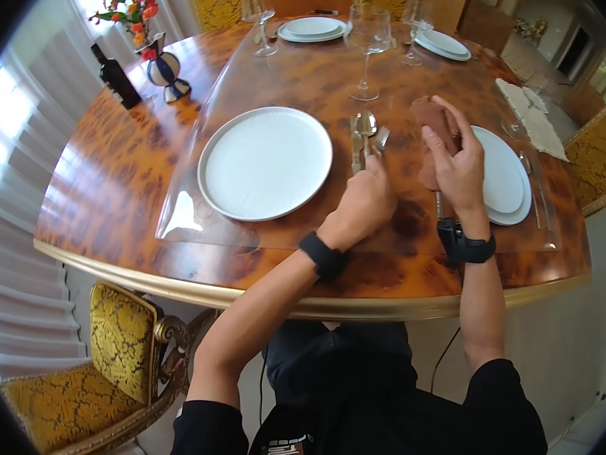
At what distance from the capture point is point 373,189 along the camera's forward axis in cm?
27.9

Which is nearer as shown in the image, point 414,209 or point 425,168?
point 425,168

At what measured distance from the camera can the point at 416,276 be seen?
320mm

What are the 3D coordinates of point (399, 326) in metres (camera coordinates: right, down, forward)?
(0.242, 0.252, 0.513)

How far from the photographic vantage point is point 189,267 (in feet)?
1.185

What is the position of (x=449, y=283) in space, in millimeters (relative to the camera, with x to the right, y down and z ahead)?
(232, 90, 309)

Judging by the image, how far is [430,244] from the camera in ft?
1.096

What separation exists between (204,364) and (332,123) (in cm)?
45.5

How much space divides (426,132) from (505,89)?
26.49 inches

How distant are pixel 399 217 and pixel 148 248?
45.9 cm

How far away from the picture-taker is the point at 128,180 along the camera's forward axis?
1.463ft

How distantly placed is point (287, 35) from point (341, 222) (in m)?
0.689

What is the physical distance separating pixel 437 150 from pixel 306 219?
0.730 ft

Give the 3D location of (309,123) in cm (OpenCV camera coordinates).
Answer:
(0.9, -18.4, 38.7)

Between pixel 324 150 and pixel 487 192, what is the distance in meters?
0.303

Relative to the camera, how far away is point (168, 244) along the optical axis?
379 millimetres

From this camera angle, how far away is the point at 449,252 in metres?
0.293

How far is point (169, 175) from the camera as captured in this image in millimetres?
430

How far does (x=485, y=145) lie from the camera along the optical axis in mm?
343
